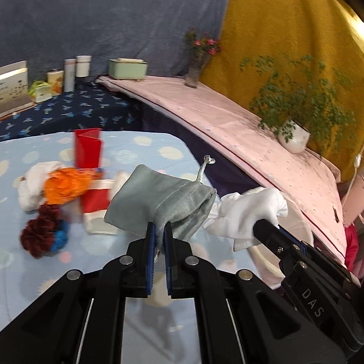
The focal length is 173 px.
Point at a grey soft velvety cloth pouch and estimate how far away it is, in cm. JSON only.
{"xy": [158, 199], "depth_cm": 13.2}
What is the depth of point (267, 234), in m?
0.122
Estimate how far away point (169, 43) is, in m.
0.877
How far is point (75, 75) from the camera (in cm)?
72.9
